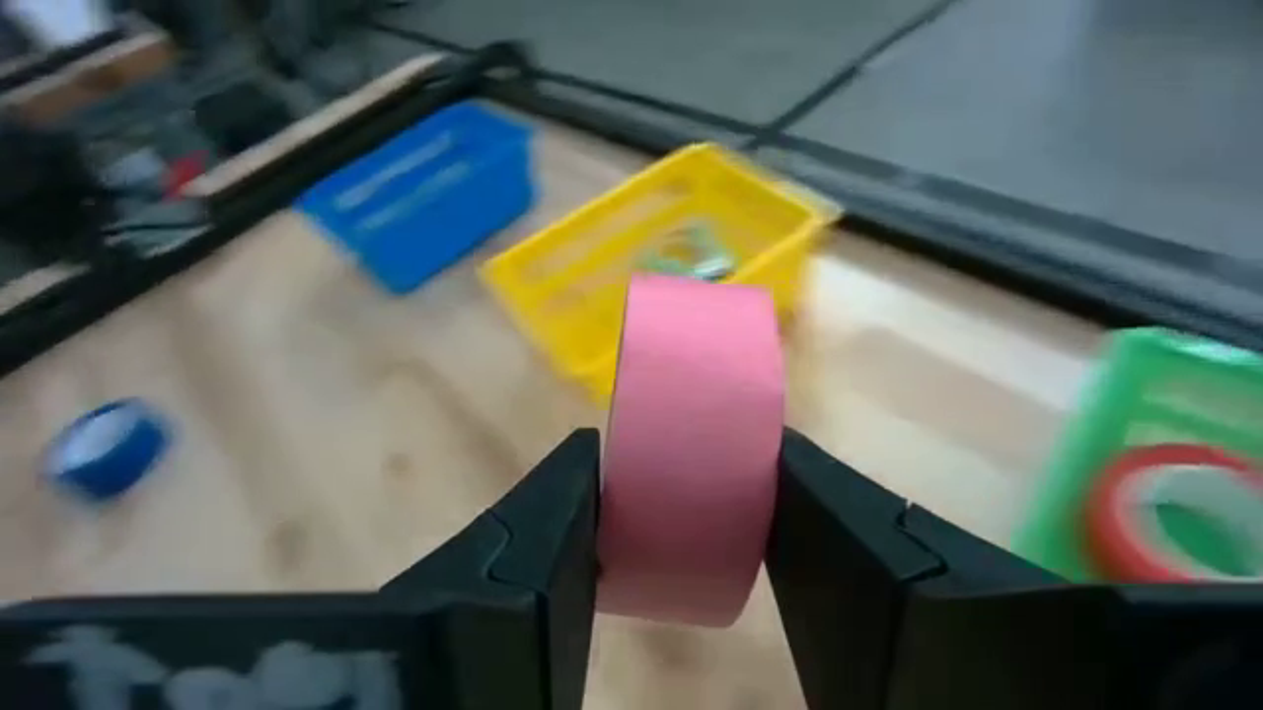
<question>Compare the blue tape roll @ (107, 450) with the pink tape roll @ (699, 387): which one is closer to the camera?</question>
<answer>The nearer one is the pink tape roll.</answer>
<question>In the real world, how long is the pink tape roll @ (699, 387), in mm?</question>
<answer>It comes to about 56 millimeters.</answer>
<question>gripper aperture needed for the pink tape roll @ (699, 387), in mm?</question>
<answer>roughly 24 millimeters</answer>
